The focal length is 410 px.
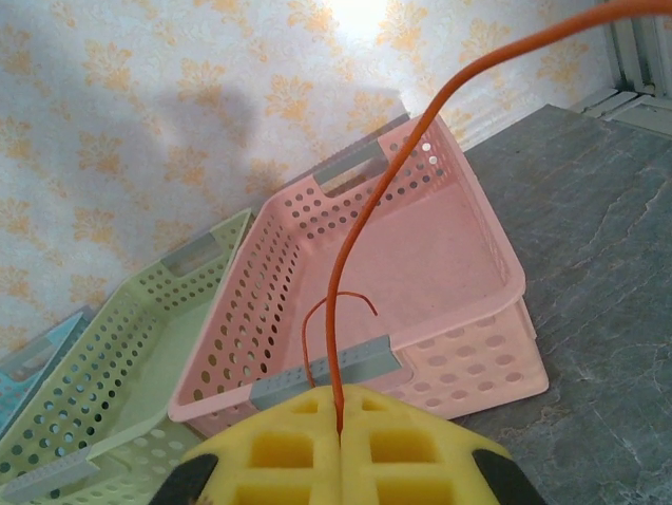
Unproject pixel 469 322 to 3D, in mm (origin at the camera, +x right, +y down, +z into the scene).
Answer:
(56, 29, 172)

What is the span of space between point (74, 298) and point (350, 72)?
0.458 meters

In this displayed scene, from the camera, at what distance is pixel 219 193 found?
499mm

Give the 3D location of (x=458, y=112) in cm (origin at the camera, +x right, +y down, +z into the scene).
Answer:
(14.2, -16.2, 47.4)

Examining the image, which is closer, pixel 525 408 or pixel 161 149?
pixel 525 408

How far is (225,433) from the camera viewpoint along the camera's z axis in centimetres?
7.1

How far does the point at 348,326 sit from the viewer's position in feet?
1.131

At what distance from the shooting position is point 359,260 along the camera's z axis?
41.8 cm

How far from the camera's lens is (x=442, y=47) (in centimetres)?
44.1

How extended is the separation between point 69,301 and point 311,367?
1.612 ft

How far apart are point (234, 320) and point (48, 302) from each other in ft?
1.239

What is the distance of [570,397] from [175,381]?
1.199 feet

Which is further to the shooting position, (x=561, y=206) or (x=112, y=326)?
(x=112, y=326)

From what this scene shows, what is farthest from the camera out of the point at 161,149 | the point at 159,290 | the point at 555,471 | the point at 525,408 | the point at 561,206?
the point at 159,290

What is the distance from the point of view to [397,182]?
17.40 inches

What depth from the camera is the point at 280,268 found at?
426 mm

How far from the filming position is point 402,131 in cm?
41.8
